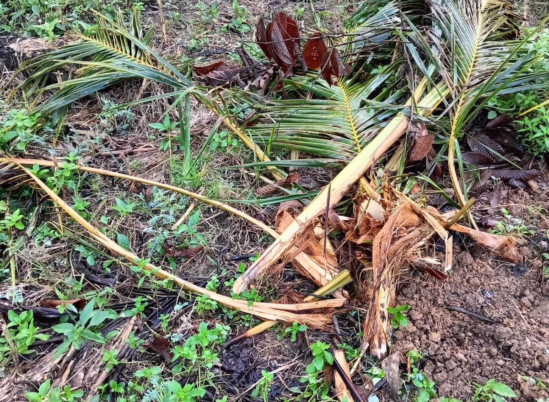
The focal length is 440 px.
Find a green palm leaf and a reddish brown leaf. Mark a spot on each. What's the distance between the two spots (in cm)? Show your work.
Green palm leaf: pixel (99, 63), depth ~ 168.8 cm
Reddish brown leaf: pixel (283, 41), depth ~ 168.2 cm
Offset across the image ~ 71.7 cm
Depth offset = 168.8 - 168.2 = 0.6 cm
Total distance = sqrt(offset across the image**2 + depth offset**2) = sqrt(71.7**2 + 0.6**2) = 71.7 cm
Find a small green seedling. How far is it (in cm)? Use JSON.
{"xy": [82, 328], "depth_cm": 131.2}
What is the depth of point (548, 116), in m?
1.59
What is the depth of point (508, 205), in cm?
156.3
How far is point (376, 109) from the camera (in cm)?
160.3
